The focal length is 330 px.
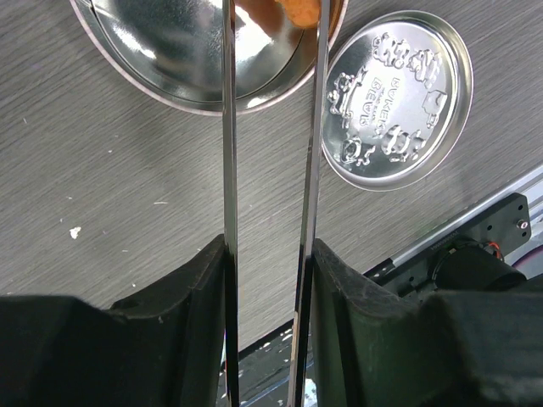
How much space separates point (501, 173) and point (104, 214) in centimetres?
37.1

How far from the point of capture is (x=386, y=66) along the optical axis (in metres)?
0.26

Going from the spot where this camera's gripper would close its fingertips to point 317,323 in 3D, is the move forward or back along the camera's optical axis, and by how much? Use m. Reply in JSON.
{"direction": "back", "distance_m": 0.041}

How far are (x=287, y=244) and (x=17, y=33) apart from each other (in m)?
0.24

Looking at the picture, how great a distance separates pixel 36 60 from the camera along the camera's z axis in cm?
19.7

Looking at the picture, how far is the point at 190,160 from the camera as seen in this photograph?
0.24 m

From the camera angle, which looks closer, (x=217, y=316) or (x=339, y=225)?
(x=217, y=316)

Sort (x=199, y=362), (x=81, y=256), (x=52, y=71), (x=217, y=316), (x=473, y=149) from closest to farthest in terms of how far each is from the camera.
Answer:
(x=199, y=362) → (x=217, y=316) → (x=52, y=71) → (x=81, y=256) → (x=473, y=149)

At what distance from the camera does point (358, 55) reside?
24.6cm

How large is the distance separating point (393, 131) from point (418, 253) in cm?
14.3

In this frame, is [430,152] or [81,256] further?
[430,152]

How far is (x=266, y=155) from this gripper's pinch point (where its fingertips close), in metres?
0.12

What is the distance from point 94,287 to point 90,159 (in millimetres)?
105

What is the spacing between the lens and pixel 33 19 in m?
0.19

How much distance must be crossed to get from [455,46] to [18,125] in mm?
315

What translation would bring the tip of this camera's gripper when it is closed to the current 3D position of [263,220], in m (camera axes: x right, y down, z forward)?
(-0.005, -0.004, 0.133)

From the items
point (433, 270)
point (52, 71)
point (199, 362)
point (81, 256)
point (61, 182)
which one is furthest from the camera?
point (433, 270)

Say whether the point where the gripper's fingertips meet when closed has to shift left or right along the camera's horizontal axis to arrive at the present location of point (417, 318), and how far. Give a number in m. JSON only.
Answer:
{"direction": "right", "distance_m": 0.021}

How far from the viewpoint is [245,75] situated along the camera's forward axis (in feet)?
0.75

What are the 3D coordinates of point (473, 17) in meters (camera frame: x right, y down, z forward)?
(0.160, -0.149, 0.261)

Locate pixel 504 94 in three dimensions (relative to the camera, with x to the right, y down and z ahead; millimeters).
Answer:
(211, -100, 298)

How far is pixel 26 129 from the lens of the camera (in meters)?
0.21

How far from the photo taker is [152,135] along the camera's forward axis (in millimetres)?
231

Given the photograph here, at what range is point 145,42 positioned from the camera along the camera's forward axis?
0.665 ft

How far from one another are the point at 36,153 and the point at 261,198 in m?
0.16

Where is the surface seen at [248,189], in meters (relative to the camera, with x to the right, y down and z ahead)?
(-0.019, -0.013, 0.267)

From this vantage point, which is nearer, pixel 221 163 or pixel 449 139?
pixel 221 163
